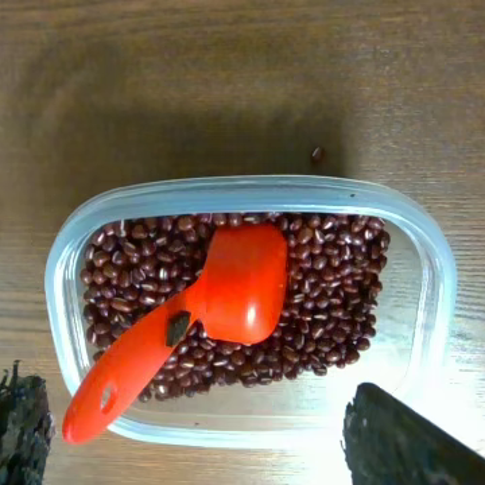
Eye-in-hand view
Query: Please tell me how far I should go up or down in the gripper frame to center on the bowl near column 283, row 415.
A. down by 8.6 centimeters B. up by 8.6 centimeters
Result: A
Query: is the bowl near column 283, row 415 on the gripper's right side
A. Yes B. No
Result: A
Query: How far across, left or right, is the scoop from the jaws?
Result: right by 1.1 centimeters
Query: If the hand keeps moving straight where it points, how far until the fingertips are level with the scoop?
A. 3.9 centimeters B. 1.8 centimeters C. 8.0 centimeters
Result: C
